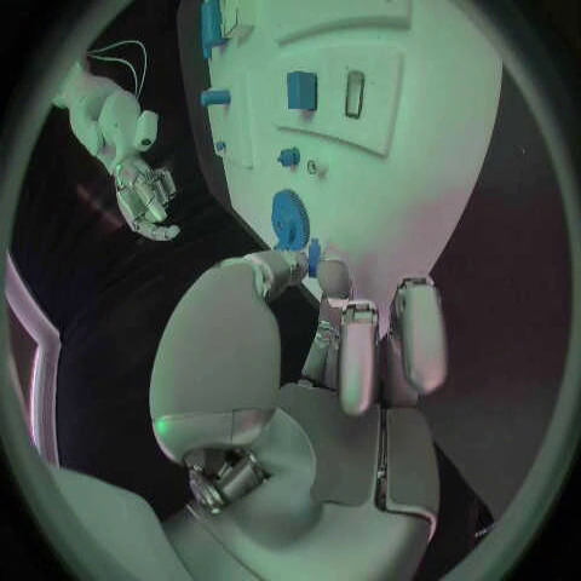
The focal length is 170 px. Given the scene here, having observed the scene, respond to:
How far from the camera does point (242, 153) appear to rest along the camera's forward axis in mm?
193

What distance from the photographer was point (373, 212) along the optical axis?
0.10 meters

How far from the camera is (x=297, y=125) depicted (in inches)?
4.31

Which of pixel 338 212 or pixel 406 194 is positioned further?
pixel 338 212

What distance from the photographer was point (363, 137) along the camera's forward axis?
0.253 ft

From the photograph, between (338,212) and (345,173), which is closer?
(345,173)

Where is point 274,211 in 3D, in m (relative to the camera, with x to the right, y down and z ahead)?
(-0.022, -0.077, 0.187)

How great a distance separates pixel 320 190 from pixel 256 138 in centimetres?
10.6

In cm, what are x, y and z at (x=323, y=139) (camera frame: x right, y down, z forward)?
(2.4, -9.4, 10.5)

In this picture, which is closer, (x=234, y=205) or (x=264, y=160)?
(x=264, y=160)

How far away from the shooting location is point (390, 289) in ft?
0.40

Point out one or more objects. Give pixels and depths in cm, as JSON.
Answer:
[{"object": "gear", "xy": [288, 219], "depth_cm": 17.1}]

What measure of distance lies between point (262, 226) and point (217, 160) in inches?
7.84

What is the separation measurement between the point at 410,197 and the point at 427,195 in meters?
0.01

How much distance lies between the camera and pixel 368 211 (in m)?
0.11

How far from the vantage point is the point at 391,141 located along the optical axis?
0.07 m

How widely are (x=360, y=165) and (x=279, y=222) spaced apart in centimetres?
11.1

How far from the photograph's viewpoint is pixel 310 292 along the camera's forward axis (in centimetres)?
23.4
